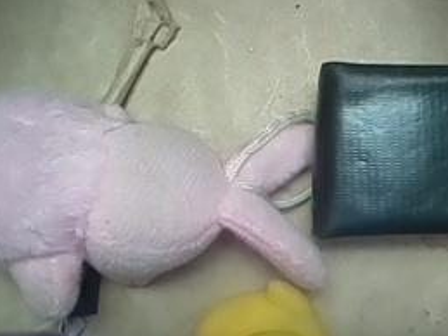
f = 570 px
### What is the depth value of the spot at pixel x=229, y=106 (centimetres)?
16.3 centimetres

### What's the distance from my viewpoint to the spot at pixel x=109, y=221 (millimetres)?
126 millimetres

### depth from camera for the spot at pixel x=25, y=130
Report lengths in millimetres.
129 millimetres

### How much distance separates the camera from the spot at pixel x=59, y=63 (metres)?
0.168 metres

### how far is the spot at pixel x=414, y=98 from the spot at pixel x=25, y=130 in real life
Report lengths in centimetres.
9.0 centimetres

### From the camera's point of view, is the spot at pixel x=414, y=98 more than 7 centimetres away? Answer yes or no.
Yes

